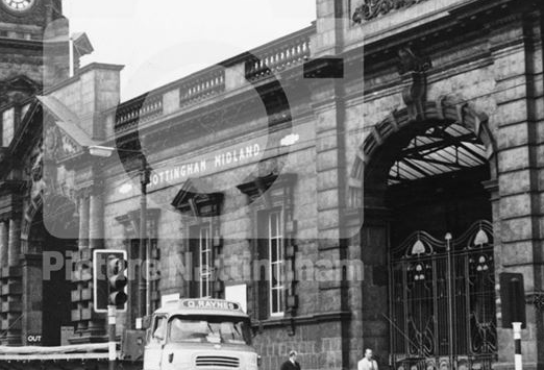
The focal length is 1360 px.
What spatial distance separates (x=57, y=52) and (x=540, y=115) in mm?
34969

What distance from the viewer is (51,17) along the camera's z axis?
58882 mm

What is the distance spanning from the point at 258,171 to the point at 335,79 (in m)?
4.06

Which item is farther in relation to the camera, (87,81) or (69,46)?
(69,46)

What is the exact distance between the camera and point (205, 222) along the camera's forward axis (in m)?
37.6

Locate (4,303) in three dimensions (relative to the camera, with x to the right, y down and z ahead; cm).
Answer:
(-986, 439, 4983)

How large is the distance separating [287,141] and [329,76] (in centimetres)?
270

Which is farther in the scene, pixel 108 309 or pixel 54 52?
pixel 54 52

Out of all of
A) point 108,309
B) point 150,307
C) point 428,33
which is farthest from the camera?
point 150,307

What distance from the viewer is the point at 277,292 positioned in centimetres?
3490

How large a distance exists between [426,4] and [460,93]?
7.87 feet

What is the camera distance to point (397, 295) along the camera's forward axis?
32.0 meters

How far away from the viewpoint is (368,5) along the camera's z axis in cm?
3179

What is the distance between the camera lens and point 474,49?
2849 cm

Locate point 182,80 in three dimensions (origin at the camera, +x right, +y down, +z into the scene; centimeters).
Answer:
(-256, -299, 3884)

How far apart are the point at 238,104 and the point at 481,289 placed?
359 inches

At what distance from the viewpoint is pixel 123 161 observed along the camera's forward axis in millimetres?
42041

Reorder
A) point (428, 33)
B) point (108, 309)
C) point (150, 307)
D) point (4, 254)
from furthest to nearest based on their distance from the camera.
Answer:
point (4, 254) → point (150, 307) → point (428, 33) → point (108, 309)

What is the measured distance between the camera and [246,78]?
118 feet

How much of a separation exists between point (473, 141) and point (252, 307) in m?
7.43

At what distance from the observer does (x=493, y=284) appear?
2988 centimetres

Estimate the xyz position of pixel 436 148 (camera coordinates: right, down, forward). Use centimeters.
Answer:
(405, -90, 3371)

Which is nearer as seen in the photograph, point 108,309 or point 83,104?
point 108,309
